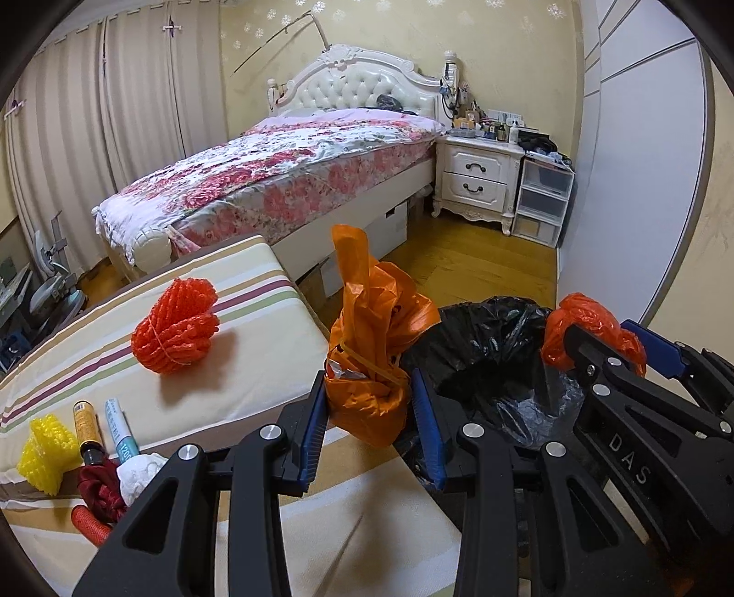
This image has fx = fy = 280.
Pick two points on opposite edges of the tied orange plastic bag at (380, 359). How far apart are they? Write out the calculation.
True span ≈ 8.0 cm
Edge pixels: (376, 447), (386, 262)
Span in pixels = sqrt((386 - 376)^2 + (447 - 262)^2) = 185 px
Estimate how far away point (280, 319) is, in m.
0.22
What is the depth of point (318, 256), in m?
0.99
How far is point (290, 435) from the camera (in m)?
0.07
